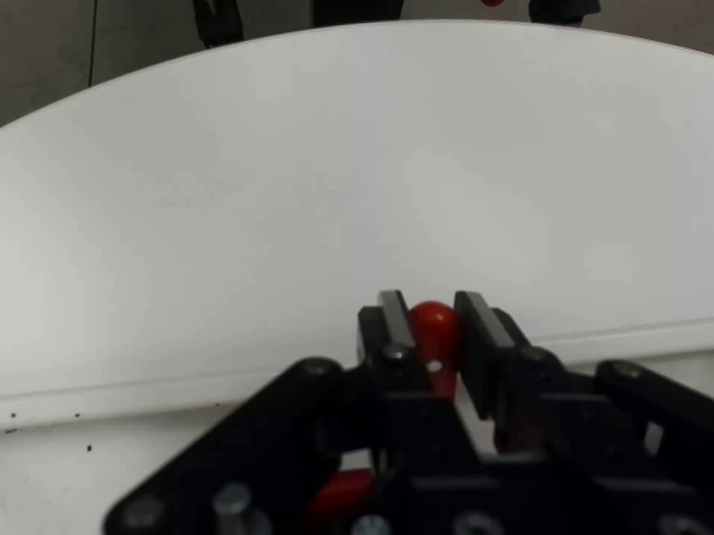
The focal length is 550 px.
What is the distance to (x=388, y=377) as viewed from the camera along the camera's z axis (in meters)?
0.119

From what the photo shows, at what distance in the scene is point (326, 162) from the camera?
263 millimetres

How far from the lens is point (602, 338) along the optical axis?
233mm

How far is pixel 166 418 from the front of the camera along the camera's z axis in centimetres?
24.1

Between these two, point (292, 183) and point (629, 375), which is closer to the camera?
point (629, 375)

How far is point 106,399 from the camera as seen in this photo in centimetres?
21.3

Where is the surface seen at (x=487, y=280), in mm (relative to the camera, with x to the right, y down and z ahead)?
(61, 6, 261)

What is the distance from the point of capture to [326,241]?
0.848ft

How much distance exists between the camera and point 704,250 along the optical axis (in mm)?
268

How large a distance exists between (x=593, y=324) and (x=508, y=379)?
0.497 ft

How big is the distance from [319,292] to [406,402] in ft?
0.511

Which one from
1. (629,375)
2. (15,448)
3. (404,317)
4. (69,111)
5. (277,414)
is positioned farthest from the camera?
(69,111)

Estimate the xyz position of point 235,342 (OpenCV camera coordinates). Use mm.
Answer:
(-57, 35, 250)

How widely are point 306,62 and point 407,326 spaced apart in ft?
0.567

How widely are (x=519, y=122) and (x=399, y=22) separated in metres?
0.077

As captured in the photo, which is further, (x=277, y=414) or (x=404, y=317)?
(x=404, y=317)

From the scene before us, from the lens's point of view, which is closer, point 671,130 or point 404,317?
point 404,317

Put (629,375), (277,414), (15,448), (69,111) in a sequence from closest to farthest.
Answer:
(277,414) → (629,375) → (15,448) → (69,111)

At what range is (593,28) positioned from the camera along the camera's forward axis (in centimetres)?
107.8

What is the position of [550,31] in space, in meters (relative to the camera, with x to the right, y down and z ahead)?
(0.095, -0.117, 0.276)

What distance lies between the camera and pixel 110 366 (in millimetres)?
246

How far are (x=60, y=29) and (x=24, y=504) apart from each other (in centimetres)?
108.3

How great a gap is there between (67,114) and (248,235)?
4.20 inches
